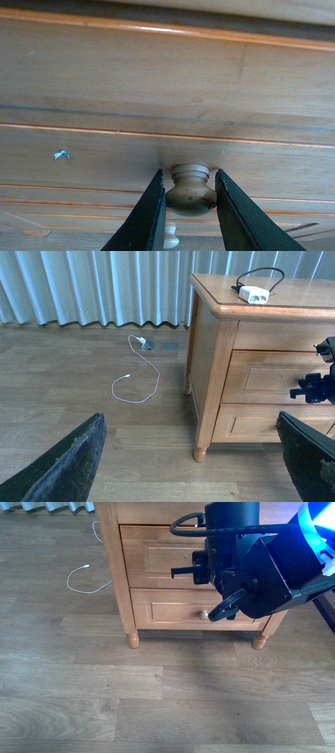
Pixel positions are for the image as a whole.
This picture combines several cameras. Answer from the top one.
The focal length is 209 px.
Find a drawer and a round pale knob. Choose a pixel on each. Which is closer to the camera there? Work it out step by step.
Drawer: at (105, 104), depth ≈ 6.3 cm
Round pale knob: at (191, 191), depth ≈ 8.5 cm
Comparison: 6.3 < 8.5
Closer to the camera: drawer
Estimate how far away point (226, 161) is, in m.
0.092
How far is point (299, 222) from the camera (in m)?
0.201
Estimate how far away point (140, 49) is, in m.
0.052
